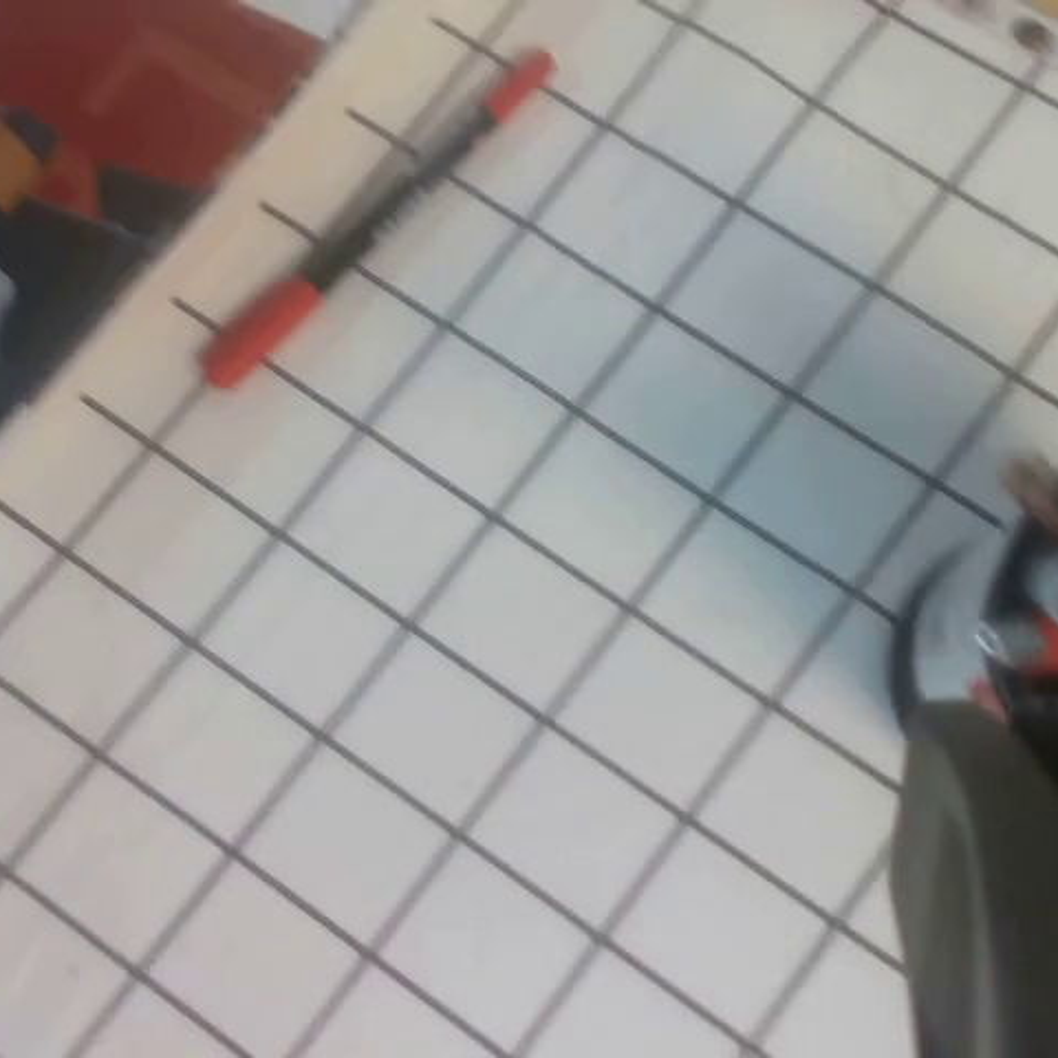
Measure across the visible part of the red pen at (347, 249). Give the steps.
Real size ≈ 14.3 cm
Endpoints: (207, 377), (554, 63)
Size in the image = √((554 − 207)² + (377 − 63)²) = 468 px
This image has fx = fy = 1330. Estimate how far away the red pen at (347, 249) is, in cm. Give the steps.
Distance = focal length × real size / size in the image = 1330 × 14.3 / 468 = 40.6 cm
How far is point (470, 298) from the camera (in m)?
0.401
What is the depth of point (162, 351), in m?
0.401
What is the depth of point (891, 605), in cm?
37.3
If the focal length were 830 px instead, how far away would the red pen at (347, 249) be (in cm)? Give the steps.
Distance = focal length × real size / size in the image = 830 × 14.3 / 468 = 25.4 cm
